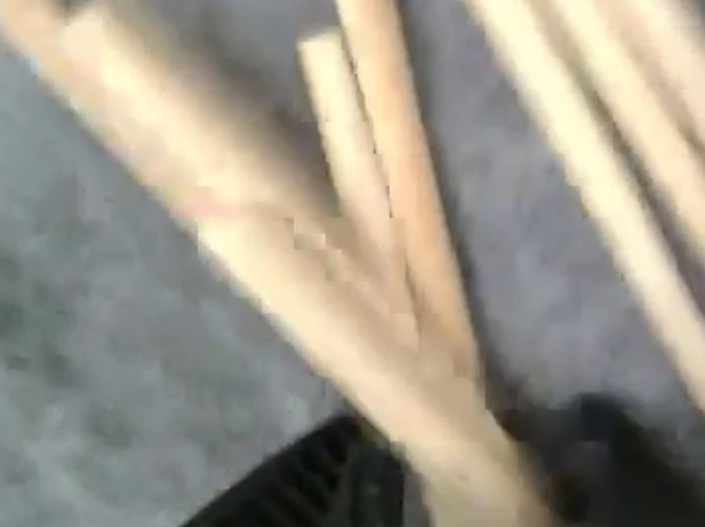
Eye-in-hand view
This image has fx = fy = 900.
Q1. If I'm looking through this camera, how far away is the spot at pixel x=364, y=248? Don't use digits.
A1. four inches

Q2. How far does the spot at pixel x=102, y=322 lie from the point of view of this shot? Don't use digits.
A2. five inches

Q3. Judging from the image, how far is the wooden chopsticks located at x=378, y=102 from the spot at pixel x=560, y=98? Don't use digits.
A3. one inch

